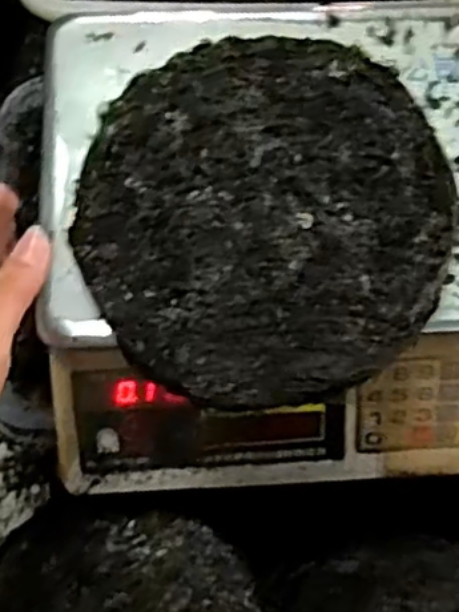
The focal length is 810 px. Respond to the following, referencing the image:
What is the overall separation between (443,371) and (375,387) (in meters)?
0.047

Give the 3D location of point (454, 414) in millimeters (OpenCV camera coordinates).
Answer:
(155, 73, 564)

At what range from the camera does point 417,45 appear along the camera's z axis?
1.787 feet

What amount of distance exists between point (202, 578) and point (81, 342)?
22.2 centimetres

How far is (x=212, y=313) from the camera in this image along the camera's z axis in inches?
17.29

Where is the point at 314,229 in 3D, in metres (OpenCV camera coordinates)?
(0.047, -0.043, 0.446)

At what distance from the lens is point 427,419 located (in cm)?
56.5

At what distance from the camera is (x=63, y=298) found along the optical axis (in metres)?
0.516

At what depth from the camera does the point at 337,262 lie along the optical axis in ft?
1.454

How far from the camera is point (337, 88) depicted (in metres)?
0.460

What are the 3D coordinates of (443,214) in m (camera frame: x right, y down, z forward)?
(0.121, -0.052, 0.451)

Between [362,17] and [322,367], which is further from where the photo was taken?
[362,17]

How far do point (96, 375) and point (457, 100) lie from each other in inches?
12.11

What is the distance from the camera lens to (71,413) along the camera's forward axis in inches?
21.79

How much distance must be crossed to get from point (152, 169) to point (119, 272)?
0.062 meters

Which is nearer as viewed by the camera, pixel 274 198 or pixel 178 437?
pixel 274 198

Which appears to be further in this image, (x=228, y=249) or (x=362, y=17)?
(x=362, y=17)

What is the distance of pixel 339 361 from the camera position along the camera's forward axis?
1.417 ft

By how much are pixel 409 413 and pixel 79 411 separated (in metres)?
0.224

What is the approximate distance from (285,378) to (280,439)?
15.0 cm

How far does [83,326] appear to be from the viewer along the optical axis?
515 mm
